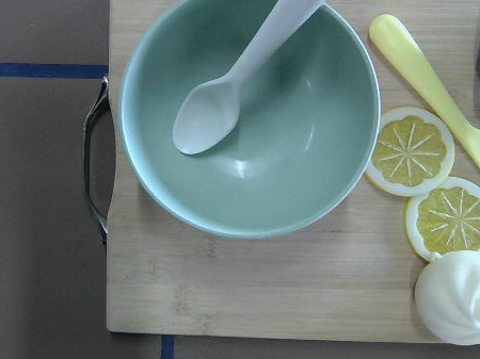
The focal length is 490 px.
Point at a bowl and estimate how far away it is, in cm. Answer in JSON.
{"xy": [246, 104], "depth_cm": 31.0}
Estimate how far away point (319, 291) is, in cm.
32.9
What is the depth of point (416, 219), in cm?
32.5
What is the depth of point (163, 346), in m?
0.348
